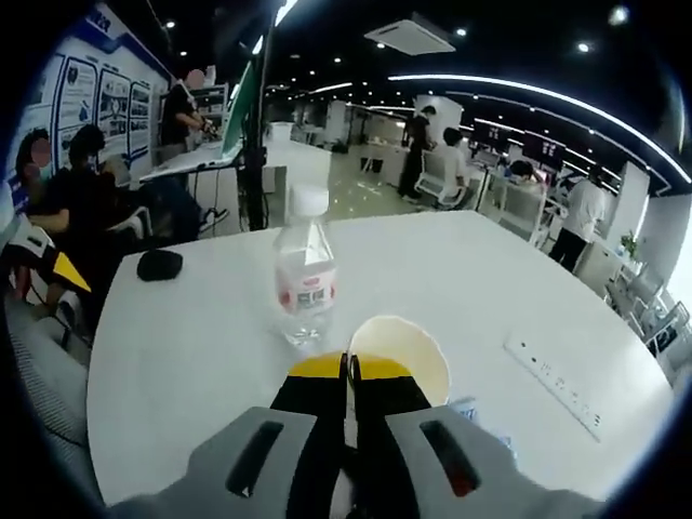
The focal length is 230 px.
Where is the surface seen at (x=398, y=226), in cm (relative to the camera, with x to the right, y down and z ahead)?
(12.7, -7.4, 58.4)

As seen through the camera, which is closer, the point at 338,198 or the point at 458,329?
the point at 458,329

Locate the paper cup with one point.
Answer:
[398,356]

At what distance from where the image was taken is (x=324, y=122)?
15.940 ft

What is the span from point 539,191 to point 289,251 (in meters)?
2.165

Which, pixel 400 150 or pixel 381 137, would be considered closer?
pixel 400 150

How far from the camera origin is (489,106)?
3.625 meters

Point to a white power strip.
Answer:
[556, 381]

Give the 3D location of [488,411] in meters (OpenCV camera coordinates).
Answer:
(0.161, 0.181, 0.182)

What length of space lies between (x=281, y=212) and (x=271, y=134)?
1192 millimetres

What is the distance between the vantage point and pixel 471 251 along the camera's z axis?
52.5 cm

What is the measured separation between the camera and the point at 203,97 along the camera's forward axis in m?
2.963

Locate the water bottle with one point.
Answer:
(304,283)

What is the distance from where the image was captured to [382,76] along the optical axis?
380.5cm

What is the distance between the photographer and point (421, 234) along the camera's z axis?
566mm

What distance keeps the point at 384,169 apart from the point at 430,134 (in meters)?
1.873

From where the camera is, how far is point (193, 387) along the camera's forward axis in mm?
168

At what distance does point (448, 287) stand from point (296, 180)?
1711 millimetres

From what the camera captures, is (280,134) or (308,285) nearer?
(308,285)

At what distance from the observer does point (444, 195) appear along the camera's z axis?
246.4 cm
